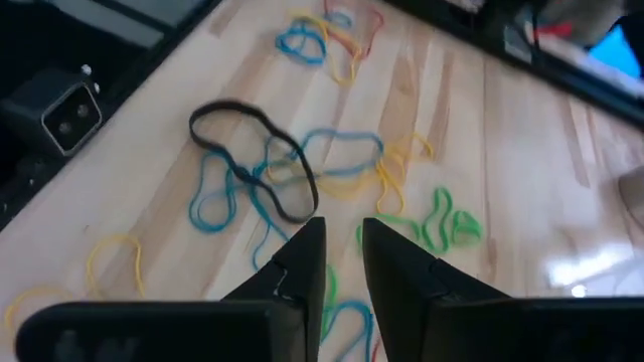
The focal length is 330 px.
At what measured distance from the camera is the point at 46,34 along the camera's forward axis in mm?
301

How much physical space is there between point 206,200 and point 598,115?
2.110 ft

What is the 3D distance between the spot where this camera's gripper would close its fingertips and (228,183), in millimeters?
194

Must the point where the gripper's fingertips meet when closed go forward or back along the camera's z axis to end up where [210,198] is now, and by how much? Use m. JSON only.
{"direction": "forward", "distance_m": 0.161}

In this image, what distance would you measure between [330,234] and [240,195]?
0.08 metres

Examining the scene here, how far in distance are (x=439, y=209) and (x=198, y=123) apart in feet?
0.83

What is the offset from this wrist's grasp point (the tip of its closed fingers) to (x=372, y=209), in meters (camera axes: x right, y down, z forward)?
(0.039, 0.010, 0.204)

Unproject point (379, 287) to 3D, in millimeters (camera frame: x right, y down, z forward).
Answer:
(16, 29, 89)

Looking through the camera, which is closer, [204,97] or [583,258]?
[204,97]

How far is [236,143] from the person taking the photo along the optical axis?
30.4cm

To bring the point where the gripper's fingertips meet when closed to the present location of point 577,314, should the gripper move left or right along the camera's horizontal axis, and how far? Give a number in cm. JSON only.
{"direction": "right", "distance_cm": 1.8}

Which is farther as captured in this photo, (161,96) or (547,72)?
(547,72)

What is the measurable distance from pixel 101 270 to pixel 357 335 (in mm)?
189

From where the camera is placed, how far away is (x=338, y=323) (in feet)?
0.82

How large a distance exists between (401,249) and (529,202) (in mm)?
380

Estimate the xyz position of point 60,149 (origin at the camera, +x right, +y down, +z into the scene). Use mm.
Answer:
(-186, -21, 233)

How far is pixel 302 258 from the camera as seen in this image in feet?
0.24

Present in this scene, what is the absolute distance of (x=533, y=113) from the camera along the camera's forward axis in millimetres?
490

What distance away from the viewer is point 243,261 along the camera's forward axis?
0.25m

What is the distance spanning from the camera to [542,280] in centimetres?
33.2

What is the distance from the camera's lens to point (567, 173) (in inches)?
17.21

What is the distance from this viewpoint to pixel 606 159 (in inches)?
19.14

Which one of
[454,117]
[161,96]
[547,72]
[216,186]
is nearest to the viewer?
[216,186]

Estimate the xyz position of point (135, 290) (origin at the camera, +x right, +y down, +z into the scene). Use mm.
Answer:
(-126, 75, 221)

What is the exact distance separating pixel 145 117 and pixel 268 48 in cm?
16.5

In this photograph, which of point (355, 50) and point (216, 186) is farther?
point (355, 50)

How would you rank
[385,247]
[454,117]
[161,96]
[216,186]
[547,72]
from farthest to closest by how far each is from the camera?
[547,72], [454,117], [161,96], [216,186], [385,247]
